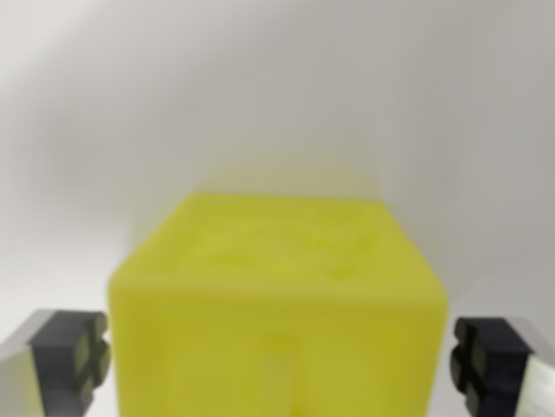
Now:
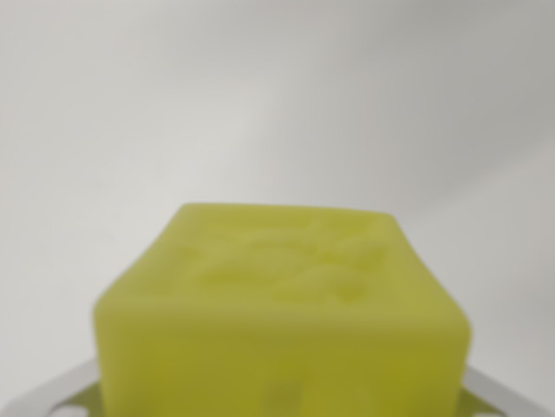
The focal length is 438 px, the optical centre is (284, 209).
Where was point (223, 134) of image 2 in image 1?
[100, 247]
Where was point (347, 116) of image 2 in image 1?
[461, 198]
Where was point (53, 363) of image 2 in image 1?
out of view
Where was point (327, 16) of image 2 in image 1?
out of view
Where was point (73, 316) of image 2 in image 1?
out of view
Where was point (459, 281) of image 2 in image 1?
out of view
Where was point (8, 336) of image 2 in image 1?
out of view
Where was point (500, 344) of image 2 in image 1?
out of view
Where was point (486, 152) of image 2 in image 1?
out of view
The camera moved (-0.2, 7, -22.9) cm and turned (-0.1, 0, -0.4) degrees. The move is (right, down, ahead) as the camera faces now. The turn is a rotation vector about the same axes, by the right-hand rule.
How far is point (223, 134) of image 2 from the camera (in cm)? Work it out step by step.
In image 1: (100, 247)
Lens distortion: small
With the camera's turn undone = (100, 247) rotated by (0.1, 0, 0.4) degrees = (100, 245)
Shift in x = 100 - 223 = -123 px
Pixels from centre = 100 - 284 = -184 px
Depth = (focal length * move right - pixels from centre * move ahead) / shift = (438 * (-0.2) - (-184) * (-22.9)) / (-123) = (-87.6 - 4213.6) / (-123) = -4301.2 / (-123) = 35.0 cm
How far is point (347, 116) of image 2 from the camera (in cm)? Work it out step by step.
In image 1: (461, 198)
Lens distortion: small
With the camera's turn undone = (461, 198) rotated by (0.1, 0, 0.4) degrees = (461, 198)
Shift in x = 461 - 347 = 114 px
Pixels from centre = 461 - 284 = 177 px
Depth = (focal length * move right - pixels from centre * move ahead) / shift = (438 * (-0.2) - 177 * (-22.9)) / 114 = (-87.6 - (-4053.3)) / 114 = 3965.7 / 114 = 34.8 cm
